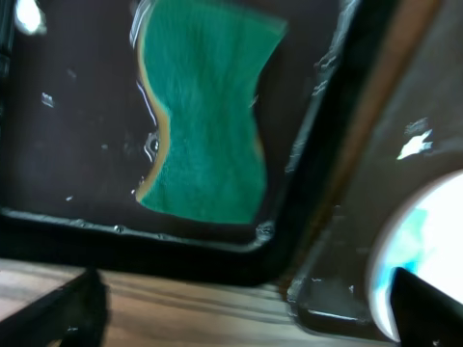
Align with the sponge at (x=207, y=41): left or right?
left
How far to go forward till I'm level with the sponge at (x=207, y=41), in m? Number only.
0.095
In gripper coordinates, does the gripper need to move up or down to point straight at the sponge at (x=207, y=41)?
up
